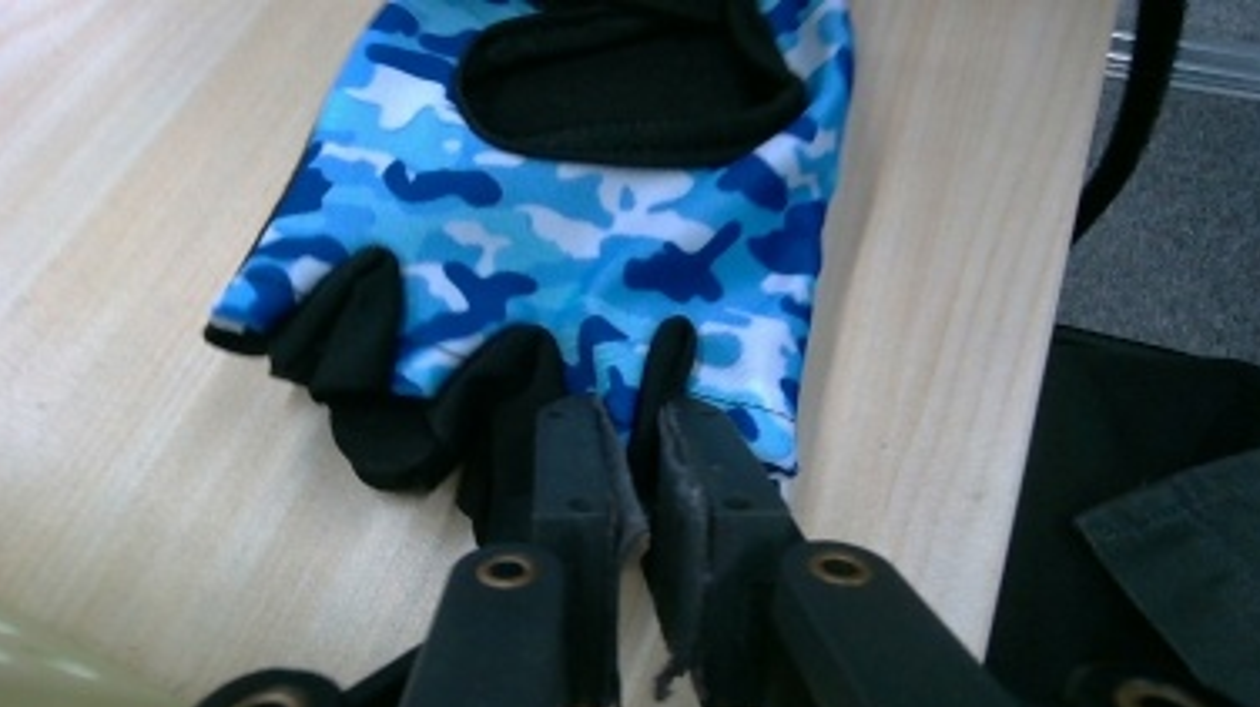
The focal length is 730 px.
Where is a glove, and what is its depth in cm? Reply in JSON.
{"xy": [541, 236], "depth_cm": 9.7}
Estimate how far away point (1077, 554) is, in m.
0.196
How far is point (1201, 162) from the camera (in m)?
0.884
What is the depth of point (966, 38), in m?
0.156
